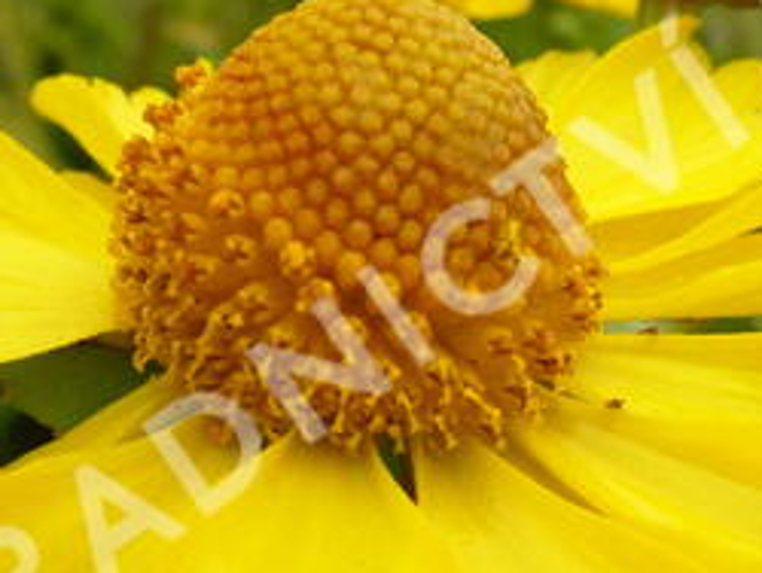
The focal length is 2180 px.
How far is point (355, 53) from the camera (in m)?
0.088
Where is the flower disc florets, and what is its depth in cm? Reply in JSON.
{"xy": [358, 227], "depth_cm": 8.7}
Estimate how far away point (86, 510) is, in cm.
8.1
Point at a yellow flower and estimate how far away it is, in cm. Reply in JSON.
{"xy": [336, 568], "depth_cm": 8.1}
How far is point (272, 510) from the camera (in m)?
0.083
